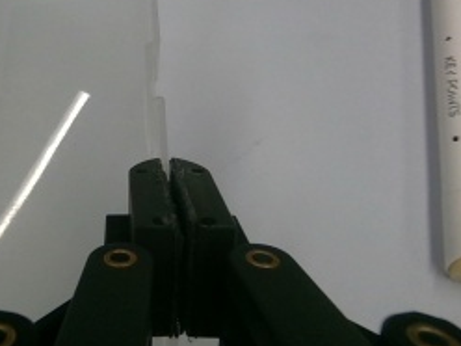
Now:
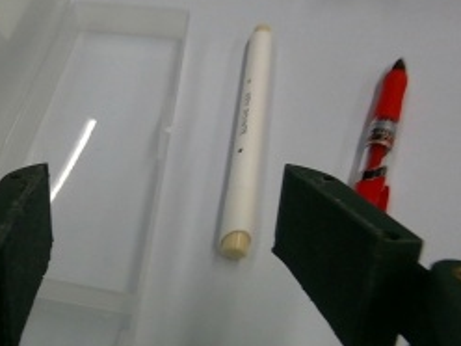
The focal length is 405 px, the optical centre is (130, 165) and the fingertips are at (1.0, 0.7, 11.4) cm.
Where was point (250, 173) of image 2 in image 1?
out of view
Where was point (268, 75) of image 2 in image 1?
out of view
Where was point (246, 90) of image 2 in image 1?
[445, 51]
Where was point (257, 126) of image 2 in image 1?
out of view
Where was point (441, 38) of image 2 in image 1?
out of view
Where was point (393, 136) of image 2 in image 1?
out of view
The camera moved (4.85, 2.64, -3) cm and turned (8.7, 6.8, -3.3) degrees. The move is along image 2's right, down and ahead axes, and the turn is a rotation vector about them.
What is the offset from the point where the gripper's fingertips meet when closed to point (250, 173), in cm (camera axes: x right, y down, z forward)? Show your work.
Same point in image 1: out of view, so can't triangulate
Depth by eye ≈ 18.0 cm
Right of the camera = (x - centre x) · depth / focal length = (250 - 130) · 18.0 / 405 = 5.3 cm
Down from the camera = (y - centre y) · depth / focal length = (173 - 165) · 18.0 / 405 = 0.4 cm
From the fingertips = (right, down, depth) - fingertips = (5.3, 0.4, 18.0) - (1.0, 0.7, 11.4) = (4.3, -0.3, 6.6) cm
Is that point where the fingertips would close? no
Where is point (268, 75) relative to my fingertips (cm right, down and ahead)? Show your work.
Same point in image 1: out of view, so can't triangulate
Depth by eye ≈ 21.9 cm
Right of the camera = (x - centre x) · depth / focal length = (268 - 130) · 21.9 / 405 = 7.5 cm
Down from the camera = (y - centre y) · depth / focal length = (75 - 165) · 21.9 / 405 = -4.9 cm
From the fingertips = (right, down, depth) - fingertips = (7.5, -4.9, 21.9) - (1.0, 0.7, 11.4) = (6.5, -5.6, 10.5) cm
Is that point where the fingertips would close? no
